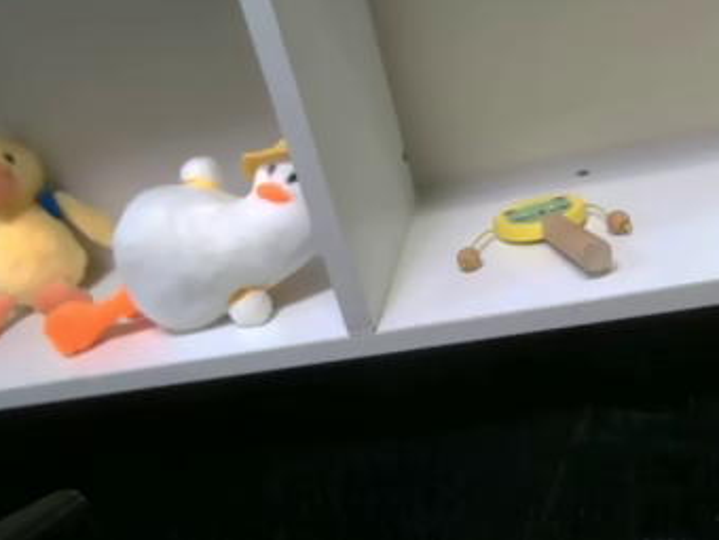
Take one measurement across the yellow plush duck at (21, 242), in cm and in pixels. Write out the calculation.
True span ~ 10.9 cm
Endpoints: (1, 333), (39, 166)
Apparent span = sqrt((39 - 1)**2 + (333 - 166)**2) = 171 px
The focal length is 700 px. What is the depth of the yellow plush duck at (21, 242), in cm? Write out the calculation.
Distance from the camera = focal length * true span / apparent span = 700 * 10.9 / 171 = 44.6 cm
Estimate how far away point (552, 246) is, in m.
0.357
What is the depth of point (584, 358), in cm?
41.8
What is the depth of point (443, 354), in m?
0.453
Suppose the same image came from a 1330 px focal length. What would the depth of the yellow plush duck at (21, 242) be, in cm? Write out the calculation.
Distance from the camera = focal length * true span / apparent span = 1330 * 10.9 / 171 = 84.8 cm
